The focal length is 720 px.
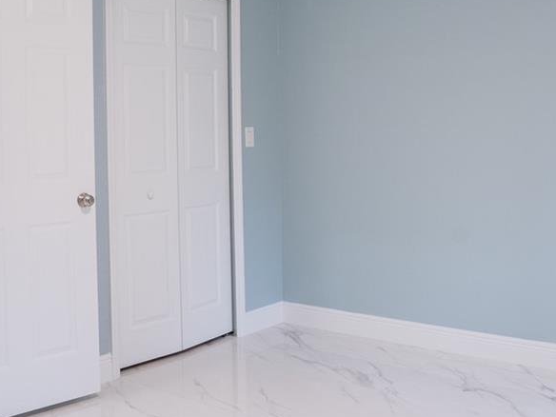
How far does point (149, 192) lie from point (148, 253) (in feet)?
1.13

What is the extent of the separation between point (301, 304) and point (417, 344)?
2.91 ft

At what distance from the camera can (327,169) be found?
4.70 m

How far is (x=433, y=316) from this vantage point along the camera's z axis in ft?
14.1

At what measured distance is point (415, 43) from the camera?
4.19 meters

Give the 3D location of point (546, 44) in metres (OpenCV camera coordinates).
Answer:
(1.45, -0.89, 3.69)

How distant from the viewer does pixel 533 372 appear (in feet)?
12.6

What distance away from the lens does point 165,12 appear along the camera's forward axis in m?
4.15

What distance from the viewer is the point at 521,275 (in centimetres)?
392

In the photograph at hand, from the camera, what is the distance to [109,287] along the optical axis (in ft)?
12.9

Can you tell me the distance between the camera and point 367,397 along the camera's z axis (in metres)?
3.60

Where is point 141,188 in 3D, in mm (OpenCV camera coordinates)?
(-762, -126, 4134)

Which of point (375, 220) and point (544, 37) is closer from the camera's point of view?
point (544, 37)

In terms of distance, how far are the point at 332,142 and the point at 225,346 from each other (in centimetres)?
144

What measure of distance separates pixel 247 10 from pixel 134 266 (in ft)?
5.79

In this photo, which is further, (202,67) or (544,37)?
(202,67)

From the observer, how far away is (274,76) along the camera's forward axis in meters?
4.83

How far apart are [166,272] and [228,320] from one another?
637mm

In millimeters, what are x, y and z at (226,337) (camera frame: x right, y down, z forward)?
(-315, 797, 4712)

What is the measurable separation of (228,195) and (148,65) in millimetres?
1016
